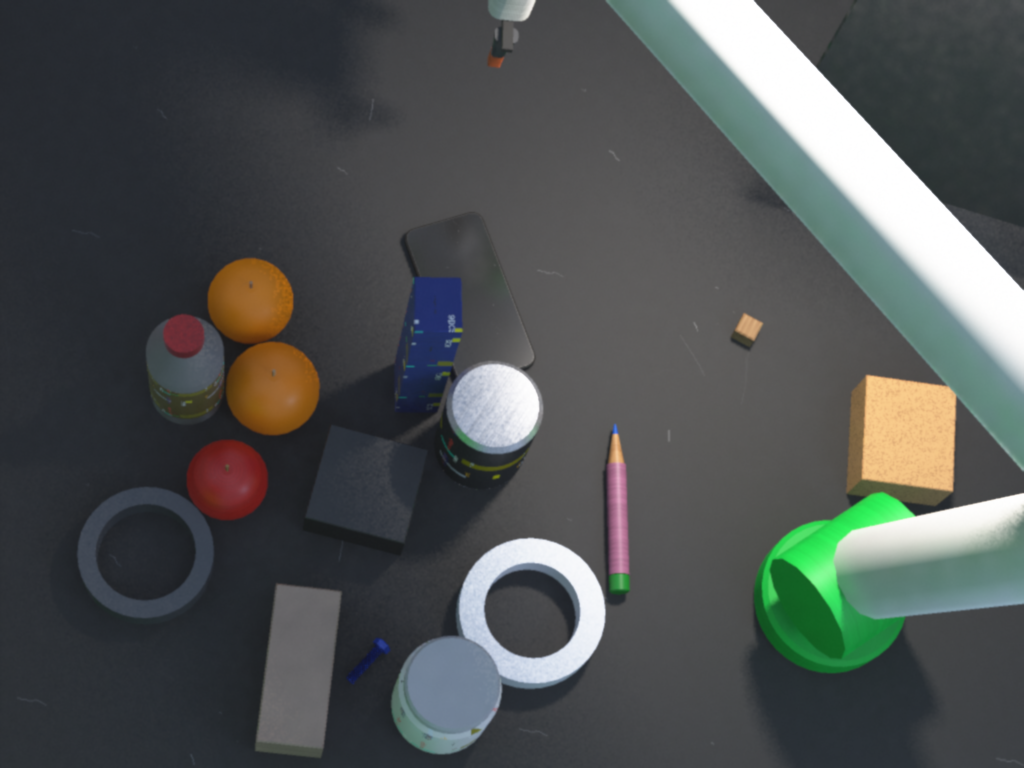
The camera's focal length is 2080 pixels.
Judging by depth only, is the can at column 487, row 424 nearer to the viewer than the point at column 983, row 545?
=> No
Determine the distance from the cube at column 746, row 330 to the can at column 487, row 424. (in feet)
=> 0.9
Where along the depth axis is the bottle at column 185, row 369, counting from the camera? (in feet)
=> 5.1
How far from the camera would you say the point at column 643, row 150 is? (in feet)
=> 5.8
Let me check the distance from the bottle at column 185, row 369 to the point at column 991, row 416. (in feet)
=> 2.1
is the camera less than 3ft away from the cube at column 746, row 330
=> No
Would you say the point at column 487, row 186 or the point at column 991, row 416 is farther from the camera?
=> point at column 487, row 186
